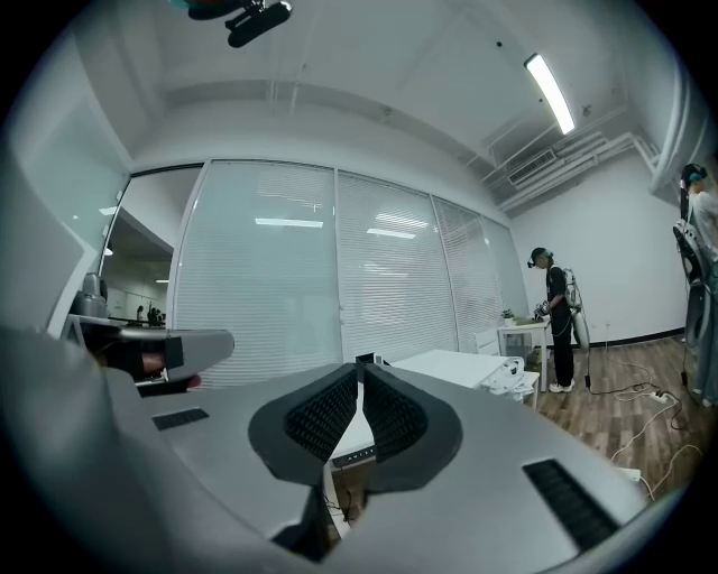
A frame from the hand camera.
[INFO] the table seen at x=449, y=367 depth (from camera): 87.6 centimetres
[INFO] farther from viewpoint pixel x=273, y=316 vs pixel x=344, y=130: Pixel x=344, y=130
[INFO] pixel x=451, y=363 depth: 92.1 centimetres
[INFO] estimated depth of pixel x=291, y=213: 115.0 centimetres
[INFO] pixel x=313, y=323 distance to camera: 105.3 centimetres
[INFO] Distance (pixel x=451, y=363, the table seen at x=449, y=367): 6.1 centimetres
